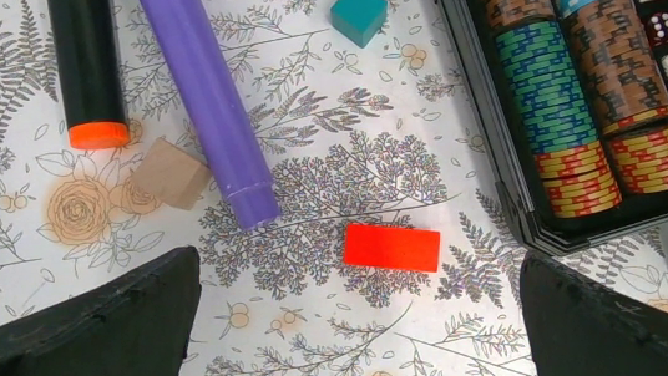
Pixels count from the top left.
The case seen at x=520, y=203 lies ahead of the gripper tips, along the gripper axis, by 9.3 centimeters.
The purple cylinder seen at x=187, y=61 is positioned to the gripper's left.
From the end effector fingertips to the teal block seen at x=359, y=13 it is 20.8 centimeters.
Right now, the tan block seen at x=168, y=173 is 18.8 centimeters from the gripper tips.
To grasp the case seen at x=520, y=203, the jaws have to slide right.
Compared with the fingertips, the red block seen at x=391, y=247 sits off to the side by 1.9 centimeters right.
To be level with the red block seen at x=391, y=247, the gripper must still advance 9.2 centimeters.
